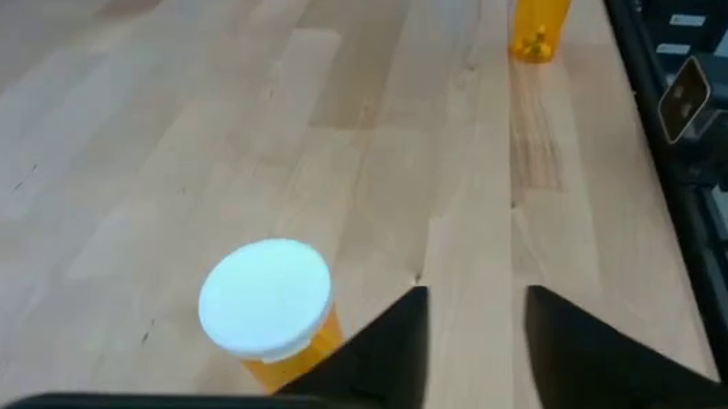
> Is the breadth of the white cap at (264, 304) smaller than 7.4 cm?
Yes.
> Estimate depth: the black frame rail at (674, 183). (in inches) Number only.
11.0
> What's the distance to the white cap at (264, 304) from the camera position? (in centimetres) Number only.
14.9
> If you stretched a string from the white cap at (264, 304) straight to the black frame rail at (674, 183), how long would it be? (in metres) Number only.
0.255
